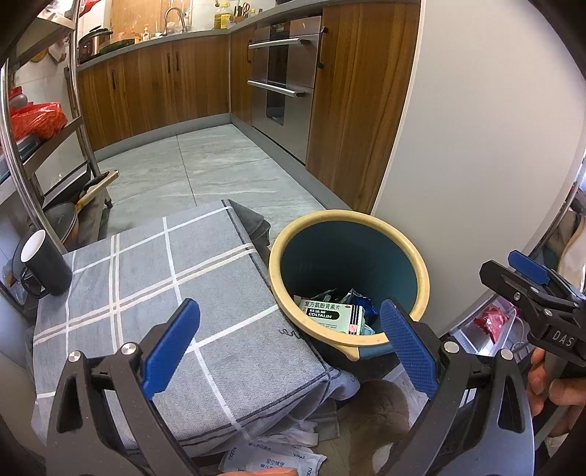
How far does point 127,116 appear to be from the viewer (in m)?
1.088

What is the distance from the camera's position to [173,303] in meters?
0.299

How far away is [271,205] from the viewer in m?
0.854

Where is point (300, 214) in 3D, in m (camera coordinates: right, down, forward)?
(0.040, -0.096, 0.829)

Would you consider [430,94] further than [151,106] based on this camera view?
No

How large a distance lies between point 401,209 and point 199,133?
1.538 meters

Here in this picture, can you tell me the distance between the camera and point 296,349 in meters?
0.265

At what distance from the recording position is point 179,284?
32.3 cm

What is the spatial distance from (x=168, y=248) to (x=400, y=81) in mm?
607

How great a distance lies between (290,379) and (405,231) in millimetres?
343

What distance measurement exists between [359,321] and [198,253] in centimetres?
32.0

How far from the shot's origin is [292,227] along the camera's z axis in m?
0.379

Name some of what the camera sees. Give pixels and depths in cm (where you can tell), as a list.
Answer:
- green medicine box (332, 313): 41.5 cm
- grey checked cloth (164, 293): 31.0 cm
- white fridge door (476, 146)
- black mug (44, 263)

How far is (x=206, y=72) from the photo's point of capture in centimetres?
118.6

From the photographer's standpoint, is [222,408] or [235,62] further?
[235,62]

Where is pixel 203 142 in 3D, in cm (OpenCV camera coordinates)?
(-56.6, -63.4, 129.6)

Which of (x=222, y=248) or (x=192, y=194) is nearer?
(x=222, y=248)

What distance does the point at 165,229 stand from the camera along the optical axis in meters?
0.407
